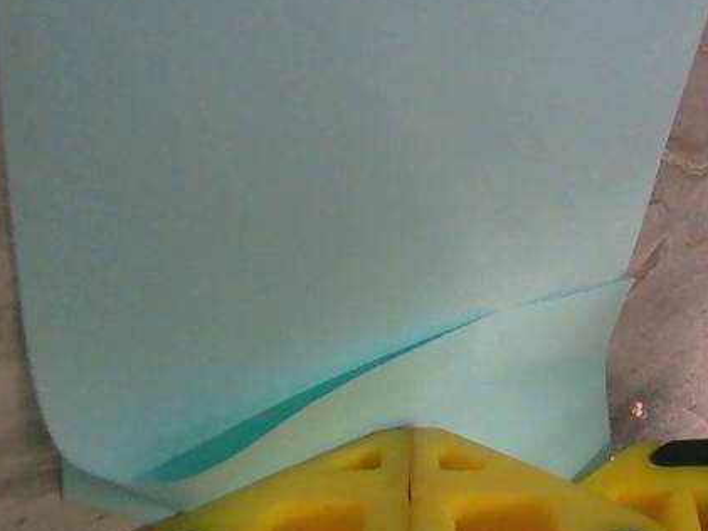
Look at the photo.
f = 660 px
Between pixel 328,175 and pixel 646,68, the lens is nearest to pixel 328,175.
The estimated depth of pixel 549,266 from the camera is 4.0 inches.
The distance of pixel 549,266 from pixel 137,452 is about 2.6 inches.
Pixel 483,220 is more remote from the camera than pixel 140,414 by 0.9 inches.
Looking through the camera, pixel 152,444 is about 2.6 inches away.
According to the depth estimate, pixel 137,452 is 2.6 inches from the camera.
